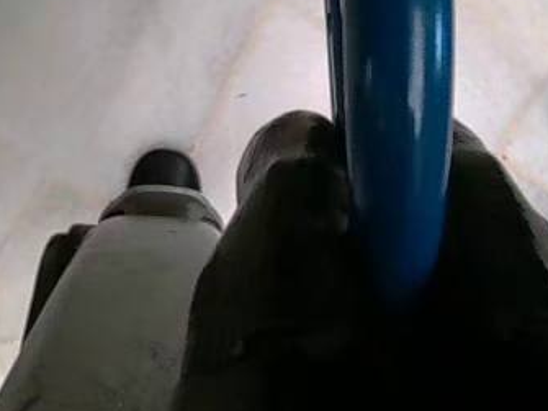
Check the photo: how much farther is point (164, 94) than point (372, 22) (inches)? Answer in a sentence.
Answer:
In this image, point (164, 94) is behind point (372, 22) by roughly 21.5 inches.
What's the z-distance of point (116, 69) from the camera (inches)? Tell me briefly.
Answer:
The picture puts point (116, 69) at a depth of 23.7 inches.
How far away does point (58, 154) sit from the point where this was shot (inches)? Tell me briefly.
Answer:
Point (58, 154) appears at a camera distance of 23.7 inches.
Estimate the camera's range to point (506, 187). Give it in inches. Tell me briefly.
Answer:
The picture puts point (506, 187) at a depth of 2.8 inches.
What is the Euclidean distance between point (58, 154) and point (352, 216) (inches)? Tell me briefly.
Answer:
The estimated distance from point (352, 216) to point (58, 154) is 22.8 inches.
How far is point (116, 69) located from point (506, 187) (inches)? Tell me briefly.
Answer:
Going straight from point (116, 69) to point (506, 187) covers 22.4 inches.
whats closer to the camera point (102, 53) or point (352, 216)
Answer in a sentence.
Answer:
Between point (102, 53) and point (352, 216), the one more in the foreground is point (352, 216).
In the actual world, point (102, 53) is how far from point (372, 22) (inches)? Tell me briefly.
Answer:
The straight-line distance between point (102, 53) and point (372, 22) is 22.8 inches.
